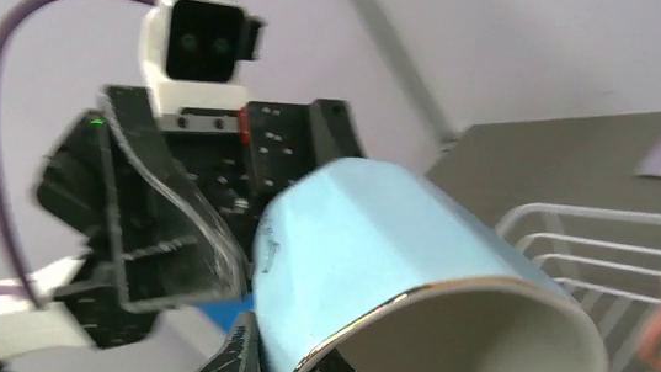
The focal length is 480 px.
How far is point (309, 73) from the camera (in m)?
0.868
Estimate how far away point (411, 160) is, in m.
1.005
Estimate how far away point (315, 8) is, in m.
0.848
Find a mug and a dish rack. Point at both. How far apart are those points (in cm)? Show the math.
Mug: at (376, 270), depth ≈ 10.0 cm
Dish rack: at (611, 255), depth ≈ 54.3 cm
Offset in the image plane ≈ 34.0 cm
Depth offset = 54.3 − 10.0 = 44.3 cm
Total distance = √(offset in the image plane² + depth offset²) = √(34.0² + 44.3²) = 55.8 cm
